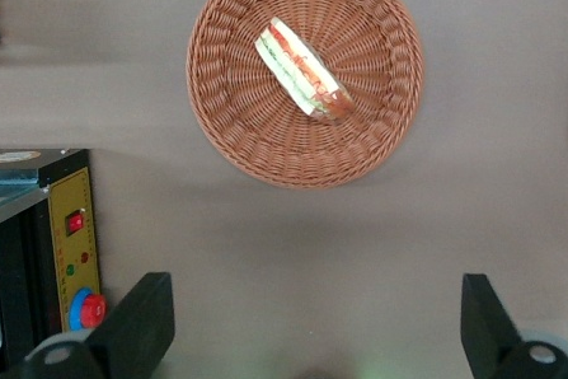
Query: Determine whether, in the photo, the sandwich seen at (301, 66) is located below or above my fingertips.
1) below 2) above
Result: 2
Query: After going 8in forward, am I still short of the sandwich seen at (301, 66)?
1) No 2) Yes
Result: 2
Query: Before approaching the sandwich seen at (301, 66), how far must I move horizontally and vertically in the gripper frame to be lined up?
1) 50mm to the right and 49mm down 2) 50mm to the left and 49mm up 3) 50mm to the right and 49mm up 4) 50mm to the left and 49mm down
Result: 2
